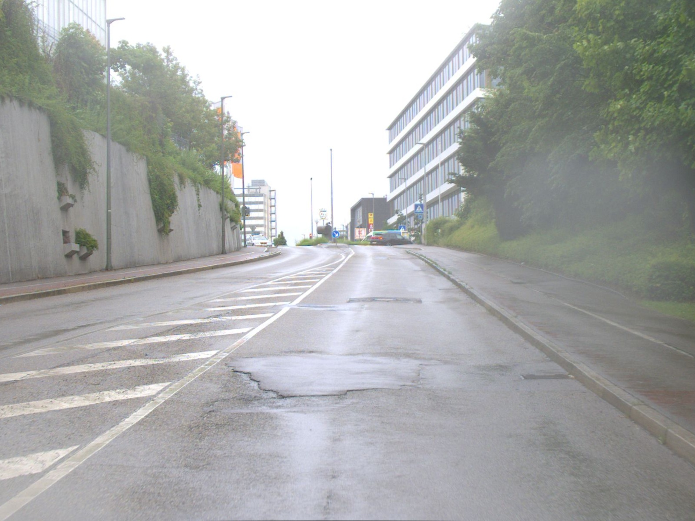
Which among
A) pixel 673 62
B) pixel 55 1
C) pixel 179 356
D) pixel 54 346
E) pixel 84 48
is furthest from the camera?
pixel 84 48

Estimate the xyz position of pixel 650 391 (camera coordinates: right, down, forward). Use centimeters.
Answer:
(259, 112, 1279)

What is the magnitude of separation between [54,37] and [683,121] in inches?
949

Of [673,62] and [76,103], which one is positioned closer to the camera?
[673,62]

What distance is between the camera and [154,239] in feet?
177

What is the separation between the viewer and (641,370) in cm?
1478

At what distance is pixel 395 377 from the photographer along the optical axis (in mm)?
14703

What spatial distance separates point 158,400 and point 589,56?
24.5 m

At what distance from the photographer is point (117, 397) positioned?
13037 mm

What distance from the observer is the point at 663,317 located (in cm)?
2258

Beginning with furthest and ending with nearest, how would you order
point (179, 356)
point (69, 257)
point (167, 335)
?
point (69, 257), point (167, 335), point (179, 356)

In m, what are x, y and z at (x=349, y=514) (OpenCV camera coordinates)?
(0.01, 1.36, 8.01)

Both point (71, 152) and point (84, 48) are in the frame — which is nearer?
point (71, 152)

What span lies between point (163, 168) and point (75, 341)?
38.2 m

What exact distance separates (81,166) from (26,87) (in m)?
5.17

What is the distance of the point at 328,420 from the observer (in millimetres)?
11653

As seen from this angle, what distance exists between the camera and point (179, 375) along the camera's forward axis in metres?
14.9

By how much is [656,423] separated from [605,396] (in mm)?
2027

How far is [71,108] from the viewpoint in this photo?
1752 inches

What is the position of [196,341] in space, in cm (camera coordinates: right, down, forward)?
(-194, 104, 1910)

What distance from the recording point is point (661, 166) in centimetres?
3098

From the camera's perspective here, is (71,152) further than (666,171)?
Yes

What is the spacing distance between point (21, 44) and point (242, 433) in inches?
1333
